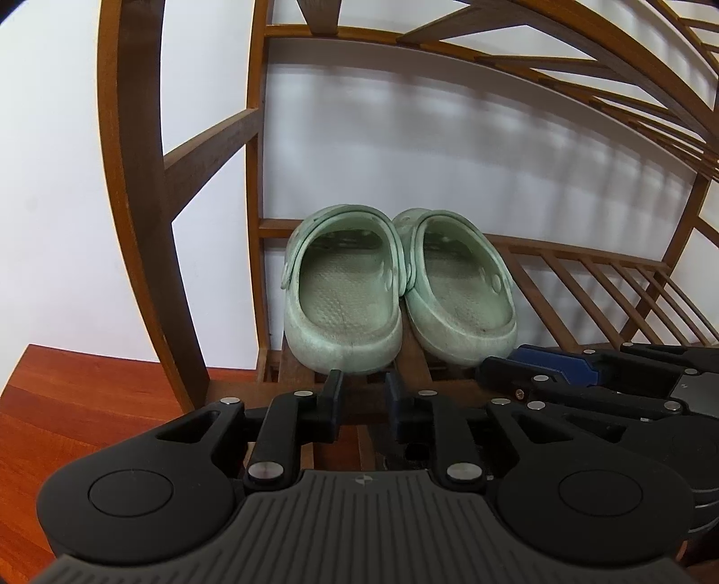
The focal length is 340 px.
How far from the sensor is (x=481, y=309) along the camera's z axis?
21.3 centimetres

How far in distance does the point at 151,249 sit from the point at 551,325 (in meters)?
0.28

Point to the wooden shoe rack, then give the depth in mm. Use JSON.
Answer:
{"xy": [135, 189], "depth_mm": 86}

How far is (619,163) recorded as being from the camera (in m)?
0.33

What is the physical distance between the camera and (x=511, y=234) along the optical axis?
1.266 ft

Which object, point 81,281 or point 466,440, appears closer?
point 466,440

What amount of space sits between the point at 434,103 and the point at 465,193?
107 millimetres

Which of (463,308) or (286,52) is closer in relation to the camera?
(463,308)

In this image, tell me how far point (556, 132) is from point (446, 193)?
0.512 ft

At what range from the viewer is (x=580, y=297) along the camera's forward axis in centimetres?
30.1

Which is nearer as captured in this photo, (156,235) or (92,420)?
(156,235)

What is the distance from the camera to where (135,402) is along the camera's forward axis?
0.40 metres

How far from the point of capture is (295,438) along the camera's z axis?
0.249ft

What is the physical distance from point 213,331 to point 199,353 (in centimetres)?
31.3

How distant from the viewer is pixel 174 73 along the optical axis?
236 millimetres

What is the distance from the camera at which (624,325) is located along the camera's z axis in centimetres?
54.0

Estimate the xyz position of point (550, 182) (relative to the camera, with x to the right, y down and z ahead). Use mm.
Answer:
(223, -138, 348)

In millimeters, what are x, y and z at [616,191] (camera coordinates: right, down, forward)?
(350, -147, 360)
